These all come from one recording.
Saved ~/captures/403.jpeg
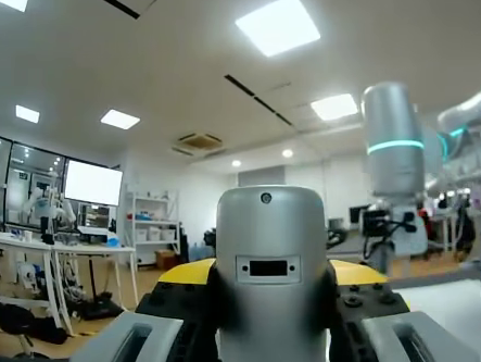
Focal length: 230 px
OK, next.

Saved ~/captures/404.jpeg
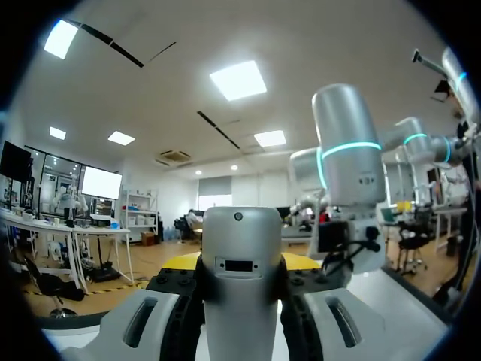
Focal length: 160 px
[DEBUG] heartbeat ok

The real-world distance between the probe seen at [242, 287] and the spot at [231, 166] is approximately 16 feet.
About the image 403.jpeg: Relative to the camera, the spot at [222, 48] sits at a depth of 7 feet.
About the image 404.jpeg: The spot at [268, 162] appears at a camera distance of 16 feet.
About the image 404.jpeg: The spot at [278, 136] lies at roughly 11 feet from the camera.
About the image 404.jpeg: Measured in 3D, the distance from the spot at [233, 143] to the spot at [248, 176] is 6 feet.
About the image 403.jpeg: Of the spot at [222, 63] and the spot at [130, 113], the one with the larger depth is the spot at [130, 113].
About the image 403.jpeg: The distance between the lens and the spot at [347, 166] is 15 feet.
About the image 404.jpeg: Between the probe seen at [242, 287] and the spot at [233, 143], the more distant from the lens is the spot at [233, 143].
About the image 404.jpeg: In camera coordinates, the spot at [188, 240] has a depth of 16 feet.
